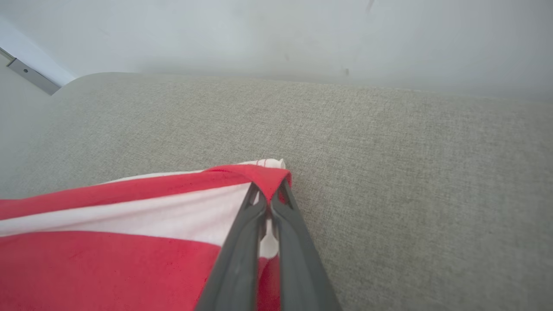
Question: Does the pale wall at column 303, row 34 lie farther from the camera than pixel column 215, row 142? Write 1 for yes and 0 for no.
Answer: 1

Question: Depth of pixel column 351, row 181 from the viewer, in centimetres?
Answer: 12.0 centimetres

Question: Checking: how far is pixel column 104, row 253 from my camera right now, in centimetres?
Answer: 13.9 centimetres

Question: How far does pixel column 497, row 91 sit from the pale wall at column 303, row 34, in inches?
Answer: 9.7 inches

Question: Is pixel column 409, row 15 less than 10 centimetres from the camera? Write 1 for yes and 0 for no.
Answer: 0

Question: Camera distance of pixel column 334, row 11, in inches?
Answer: 9.6 inches

